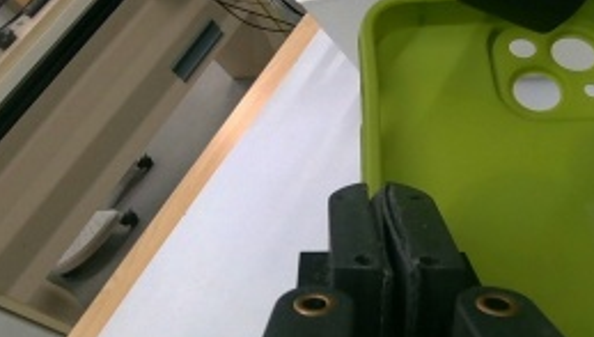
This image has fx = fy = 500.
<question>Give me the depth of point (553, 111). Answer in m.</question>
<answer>0.12</answer>
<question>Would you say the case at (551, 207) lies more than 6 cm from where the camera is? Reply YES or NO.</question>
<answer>YES</answer>
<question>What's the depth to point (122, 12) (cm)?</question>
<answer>145</answer>
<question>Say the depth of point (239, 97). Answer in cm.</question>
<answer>210</answer>
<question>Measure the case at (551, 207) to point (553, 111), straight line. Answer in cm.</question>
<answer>3</answer>
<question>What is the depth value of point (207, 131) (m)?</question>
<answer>2.10</answer>
